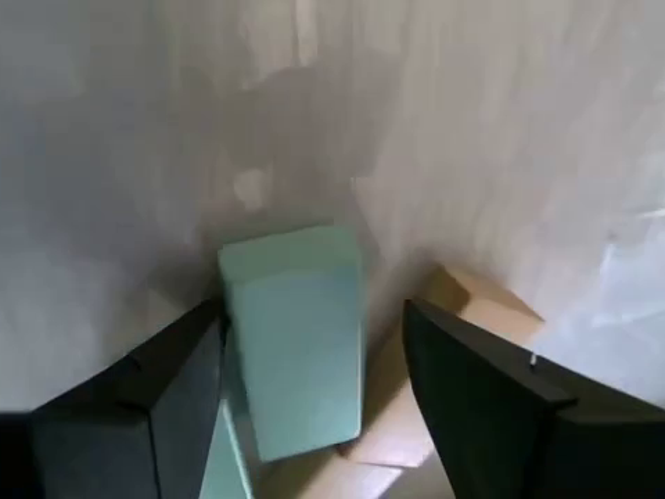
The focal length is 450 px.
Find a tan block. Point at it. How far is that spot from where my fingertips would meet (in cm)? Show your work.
Where the fingertips would meet: pixel (310, 328), depth ≈ 10.9 cm
Tan block: pixel (315, 476), depth ≈ 13.9 cm
Forward = object depth - fingertip depth = 13.9 - 10.9 = 3.0 cm
Right of the fingertips ≈ 0.4 cm
Down from the fingertips ≈ 5.1 cm
Distance = √(forward² + right² + down²) = √(3.0² + 0.4² + 5.1²) = 5.9 cm
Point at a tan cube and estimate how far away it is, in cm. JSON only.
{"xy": [395, 444], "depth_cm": 13.5}
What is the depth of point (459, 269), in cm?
12.6
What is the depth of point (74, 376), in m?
0.119
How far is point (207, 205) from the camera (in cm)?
10.2
